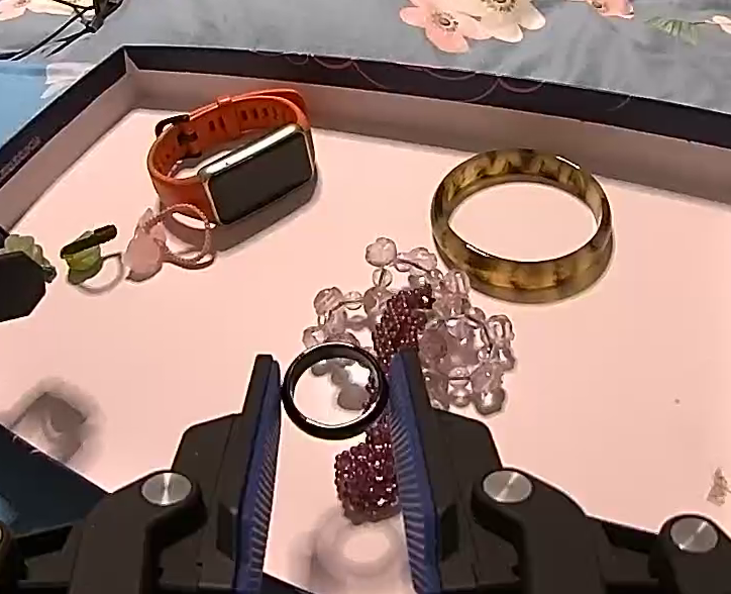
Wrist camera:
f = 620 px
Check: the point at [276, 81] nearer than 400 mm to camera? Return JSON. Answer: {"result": true}
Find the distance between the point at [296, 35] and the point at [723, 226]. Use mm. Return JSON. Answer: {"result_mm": 360}
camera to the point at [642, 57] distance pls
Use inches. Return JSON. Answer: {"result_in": 16.3}
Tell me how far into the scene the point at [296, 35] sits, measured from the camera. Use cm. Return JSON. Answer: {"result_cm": 44.9}
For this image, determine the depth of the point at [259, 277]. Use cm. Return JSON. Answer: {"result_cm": 20.8}
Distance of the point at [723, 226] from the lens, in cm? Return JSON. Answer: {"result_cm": 19.6}
